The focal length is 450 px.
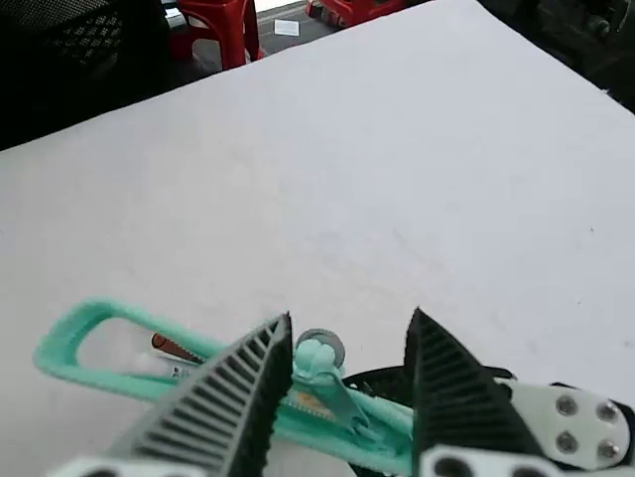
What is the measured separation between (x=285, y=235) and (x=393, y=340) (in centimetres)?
13.7

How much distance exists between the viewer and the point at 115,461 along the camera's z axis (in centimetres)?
7.6

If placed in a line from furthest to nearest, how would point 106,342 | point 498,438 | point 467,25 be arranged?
point 467,25 → point 106,342 → point 498,438

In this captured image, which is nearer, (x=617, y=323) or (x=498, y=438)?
(x=498, y=438)

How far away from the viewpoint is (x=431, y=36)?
62.3cm

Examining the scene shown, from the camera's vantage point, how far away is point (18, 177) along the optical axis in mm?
436

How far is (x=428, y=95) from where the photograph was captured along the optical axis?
0.55 meters

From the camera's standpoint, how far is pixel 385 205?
1.487ft

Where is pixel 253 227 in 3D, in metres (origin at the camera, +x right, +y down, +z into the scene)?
(-0.062, -0.010, 0.425)

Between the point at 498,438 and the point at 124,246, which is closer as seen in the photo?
the point at 498,438

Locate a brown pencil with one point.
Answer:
(174, 345)

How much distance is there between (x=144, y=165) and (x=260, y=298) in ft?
0.63

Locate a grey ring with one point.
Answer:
(335, 345)

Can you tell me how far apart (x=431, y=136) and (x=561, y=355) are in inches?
10.42

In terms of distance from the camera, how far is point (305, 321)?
37.7 centimetres

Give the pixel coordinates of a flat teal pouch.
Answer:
[129,319]

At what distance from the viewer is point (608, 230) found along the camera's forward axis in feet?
1.53

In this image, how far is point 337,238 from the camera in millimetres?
425

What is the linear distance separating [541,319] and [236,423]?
0.38m

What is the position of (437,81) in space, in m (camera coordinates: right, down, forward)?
(0.151, -0.198, 0.571)
